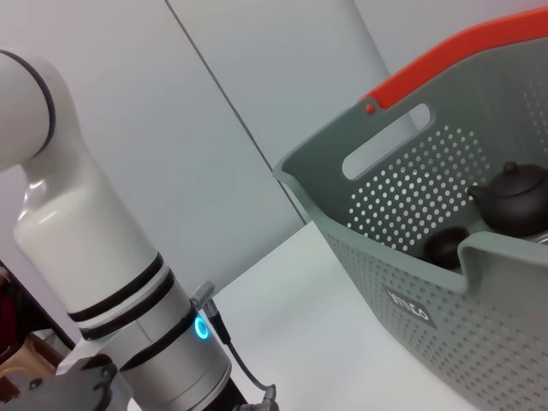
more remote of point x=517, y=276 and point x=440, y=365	point x=440, y=365
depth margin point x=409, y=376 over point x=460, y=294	17 cm
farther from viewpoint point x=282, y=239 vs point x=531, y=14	point x=282, y=239
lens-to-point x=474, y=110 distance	53 cm
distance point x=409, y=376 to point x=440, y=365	7 cm
